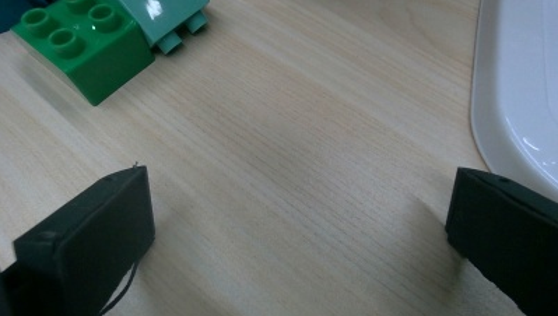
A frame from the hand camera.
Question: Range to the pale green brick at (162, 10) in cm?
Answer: 12

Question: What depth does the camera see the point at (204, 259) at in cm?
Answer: 9

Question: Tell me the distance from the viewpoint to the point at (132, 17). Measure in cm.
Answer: 11

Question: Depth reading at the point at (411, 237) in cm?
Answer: 10

